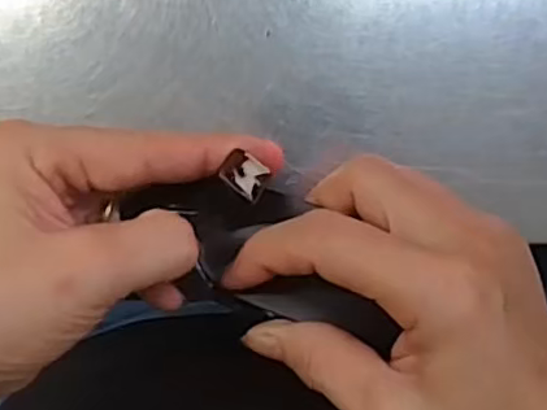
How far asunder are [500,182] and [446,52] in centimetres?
6.2

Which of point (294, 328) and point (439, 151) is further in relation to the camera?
point (439, 151)

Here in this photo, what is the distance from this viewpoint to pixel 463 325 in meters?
0.215

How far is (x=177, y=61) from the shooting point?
0.311 meters

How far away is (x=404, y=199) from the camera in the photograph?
0.243m

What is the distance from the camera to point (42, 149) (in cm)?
22.9

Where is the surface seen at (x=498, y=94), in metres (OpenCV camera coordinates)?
(0.098, -0.048, 0.311)

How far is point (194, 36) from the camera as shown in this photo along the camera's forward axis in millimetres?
310

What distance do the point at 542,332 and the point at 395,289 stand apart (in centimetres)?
5.5

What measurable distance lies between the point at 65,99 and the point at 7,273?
11.8 cm

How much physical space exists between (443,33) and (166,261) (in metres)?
0.161

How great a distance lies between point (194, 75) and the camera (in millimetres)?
311

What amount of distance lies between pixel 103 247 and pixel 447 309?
104mm

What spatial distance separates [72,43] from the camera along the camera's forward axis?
311 mm

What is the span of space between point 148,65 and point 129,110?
0.069 ft

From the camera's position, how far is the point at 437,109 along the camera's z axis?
31.2cm

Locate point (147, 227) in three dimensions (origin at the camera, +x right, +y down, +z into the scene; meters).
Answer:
(-0.039, 0.007, 0.231)

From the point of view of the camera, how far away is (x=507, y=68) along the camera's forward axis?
0.309m

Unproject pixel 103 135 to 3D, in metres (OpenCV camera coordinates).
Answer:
(-0.055, -0.023, 0.239)
